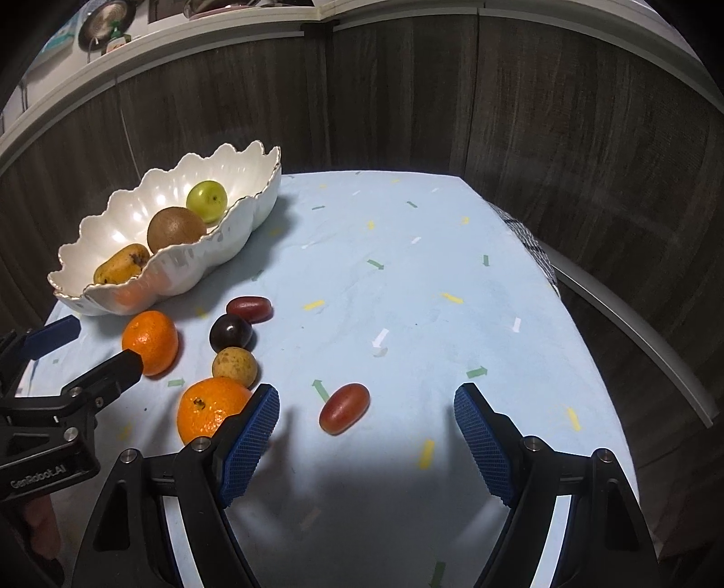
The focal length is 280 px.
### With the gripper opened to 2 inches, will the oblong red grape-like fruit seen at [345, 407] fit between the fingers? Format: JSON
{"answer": true}

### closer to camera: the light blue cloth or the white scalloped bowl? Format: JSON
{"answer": "light blue cloth"}

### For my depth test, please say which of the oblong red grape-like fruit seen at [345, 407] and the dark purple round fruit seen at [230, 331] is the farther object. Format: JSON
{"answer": "dark purple round fruit"}

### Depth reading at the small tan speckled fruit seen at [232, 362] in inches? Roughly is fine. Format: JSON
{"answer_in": 5}

